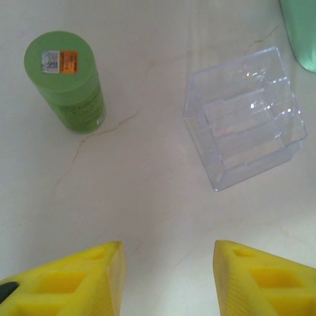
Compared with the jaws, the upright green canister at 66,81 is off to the left.
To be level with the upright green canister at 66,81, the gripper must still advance 4.7 inches.
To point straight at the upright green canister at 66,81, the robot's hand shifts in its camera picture up.
